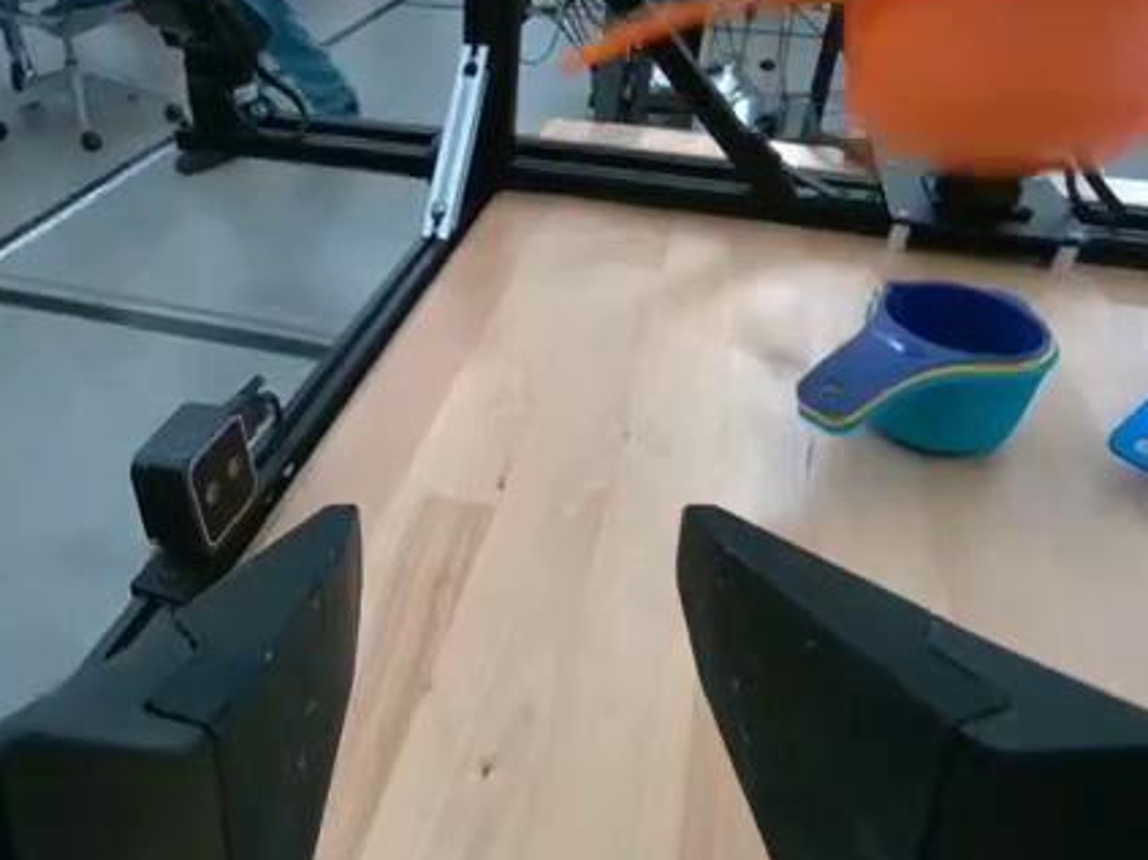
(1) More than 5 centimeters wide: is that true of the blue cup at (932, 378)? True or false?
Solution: true
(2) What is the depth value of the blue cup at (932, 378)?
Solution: 398 millimeters
